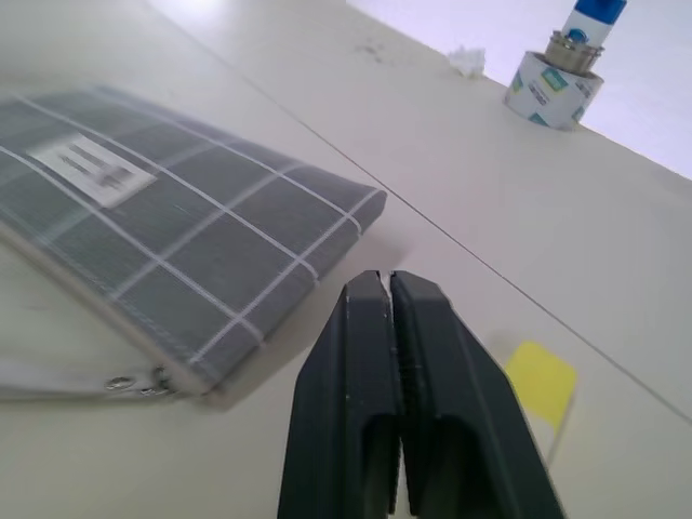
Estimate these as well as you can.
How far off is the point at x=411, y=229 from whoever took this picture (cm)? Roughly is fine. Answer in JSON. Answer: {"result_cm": 28}
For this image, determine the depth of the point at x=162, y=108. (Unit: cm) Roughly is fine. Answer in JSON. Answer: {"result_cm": 27}
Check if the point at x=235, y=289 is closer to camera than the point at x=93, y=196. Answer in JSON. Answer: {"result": true}
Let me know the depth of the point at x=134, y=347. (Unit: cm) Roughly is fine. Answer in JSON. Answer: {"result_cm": 16}
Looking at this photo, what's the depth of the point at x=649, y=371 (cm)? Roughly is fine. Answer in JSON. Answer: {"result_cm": 22}
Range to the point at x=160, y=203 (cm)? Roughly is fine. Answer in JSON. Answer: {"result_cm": 19}
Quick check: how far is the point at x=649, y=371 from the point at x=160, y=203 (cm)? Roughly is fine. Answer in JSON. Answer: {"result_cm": 26}
